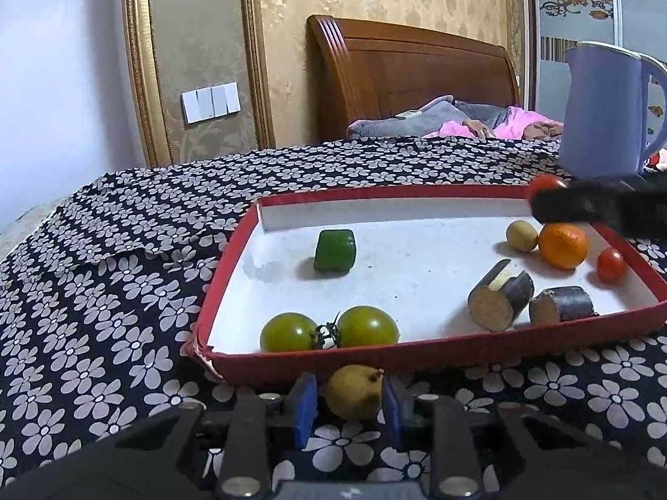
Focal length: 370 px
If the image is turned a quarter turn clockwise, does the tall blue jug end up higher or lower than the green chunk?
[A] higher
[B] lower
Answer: B
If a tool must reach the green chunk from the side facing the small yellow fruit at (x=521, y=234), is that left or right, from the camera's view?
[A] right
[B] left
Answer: A
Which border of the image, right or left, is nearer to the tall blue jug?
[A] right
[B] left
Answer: A
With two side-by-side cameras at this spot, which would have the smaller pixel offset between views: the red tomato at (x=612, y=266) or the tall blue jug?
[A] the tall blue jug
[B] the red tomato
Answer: A
